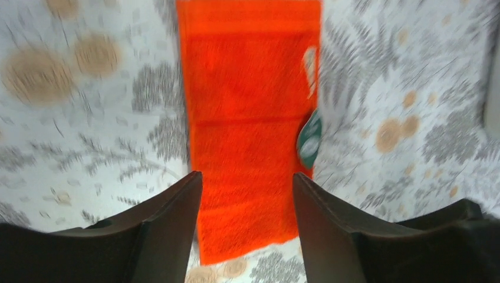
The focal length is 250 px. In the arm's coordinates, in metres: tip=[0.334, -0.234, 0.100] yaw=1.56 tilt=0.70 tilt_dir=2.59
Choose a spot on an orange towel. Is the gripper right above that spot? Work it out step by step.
Orange towel: pixel (250, 39)
Spot straight below the gripper: (208, 140)
Error right in the image ~ 0.043 m
Error up in the image ~ 0.086 m
Image right, in the arm's axes = (cos(yaw), sin(yaw)) = (cos(1.56), sin(1.56)) = (0.011, 1.000)
Image up, in the arm's axes = (-sin(yaw), cos(yaw)) = (-1.000, 0.011)
Move = error right * image right + error up * image up = 0.043 * (0.011, 1.000) + 0.086 * (-1.000, 0.011) = (-0.086, 0.044) m
Goal = tip + move = (0.334, -0.234) + (-0.086, 0.044) = (0.248, -0.190) m
Distance to move = sqrt((-0.086)**2 + 0.044**2) = 0.097 m
Lined up (within 0.02 m)? 0.097 >= 0.02, so no
